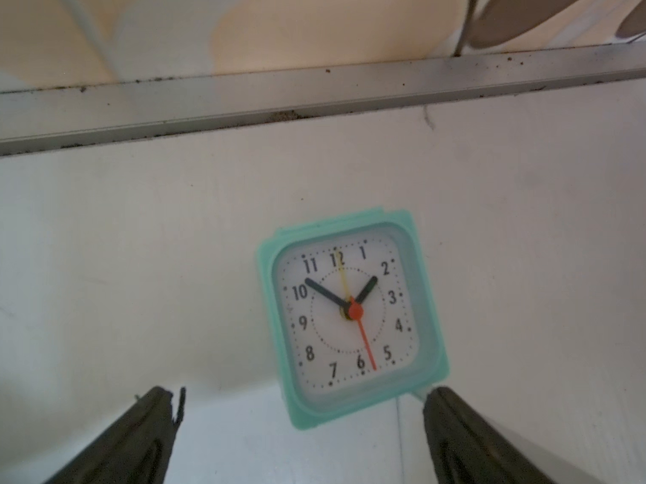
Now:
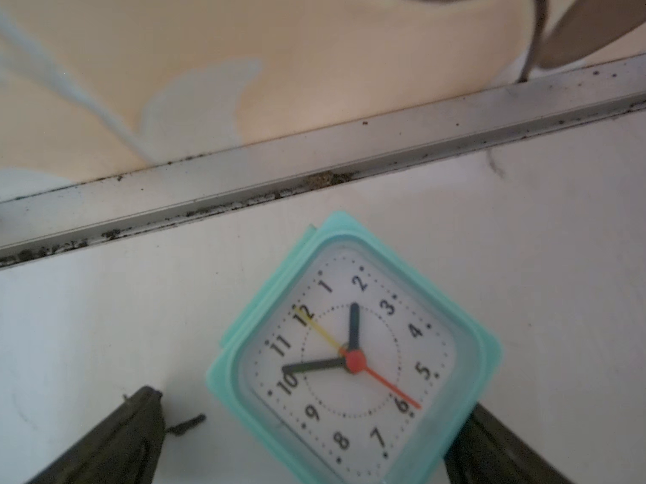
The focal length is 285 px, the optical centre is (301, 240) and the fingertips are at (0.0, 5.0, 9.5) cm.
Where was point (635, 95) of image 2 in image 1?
[534, 81]
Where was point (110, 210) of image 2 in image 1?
[73, 121]
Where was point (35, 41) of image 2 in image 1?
out of view
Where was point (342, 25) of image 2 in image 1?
out of view
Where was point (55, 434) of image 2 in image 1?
[34, 322]
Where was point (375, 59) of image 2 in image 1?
[343, 10]
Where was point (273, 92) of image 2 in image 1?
[250, 25]
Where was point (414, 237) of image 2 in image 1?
[361, 171]
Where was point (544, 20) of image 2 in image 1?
[475, 3]
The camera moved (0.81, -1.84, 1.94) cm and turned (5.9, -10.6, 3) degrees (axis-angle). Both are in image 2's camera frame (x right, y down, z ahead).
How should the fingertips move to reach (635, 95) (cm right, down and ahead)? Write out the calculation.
In image 1: (534, 81)
Lens distortion: small
With the camera's turn undone = (534, 81) rotated by (-5.9, 10.6, -3) degrees = (610, 78)
Parallax in x = 610 − 635 = -25 px
Pixels from centre = 610 − 301 = 309 px
Depth = (focal length × move right − pixels from centre × move ahead) / parallax = (285 × 0.81 − 309 × 1.94) / (-25) = (230.85 − 599.46) / (-25) = -368.61 / (-25) = 14.7 cm
Right of the camera ≈ 17.3 cm
Down from the camera ≈ -7.1 cm
Offset = (right, down, depth) − fingertips = (17.3, -7.1, 14.7) − (0.0, 5.0, 9.5) = (17.3, -12.1, 5.2) cm
If I closed now, would that point be between the fingertips? no
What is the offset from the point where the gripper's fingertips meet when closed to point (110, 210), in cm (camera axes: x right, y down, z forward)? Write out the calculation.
In image 1: (73, 121)
Lens distortion: small
With the camera's turn undone = (73, 121) rotated by (-5.9, 10.6, -3) degrees = (150, 174)
Parallax in x = 150 − 110 = 40 px
Pixels from centre = 150 − 301 = -151 px
Depth = (focal length × move right − pixels from centre × move ahead) / parallax = (285 × 0.81 − (-151) × 1.94) / 40 = (230.85 − (-292.94)) / 40 = 523.79 / 40 = 13.1 cm
Right of the camera = (x − centre x) × depth / focal length = (110 − 301) × 13.1 / 285 = -8.8 cm
Down from the camera = (y − centre y) × depth / focal length = (210 − 240) × 13.1 / 285 = -1.4 cm
Offset = (right, down, depth) − fingertips = (-8.8, -1.4, 13.1) − (0.0, 5.0, 9.5) = (-8.8, -6.4, 3.6) cm
If I closed now, would that point be between the fingertips? no
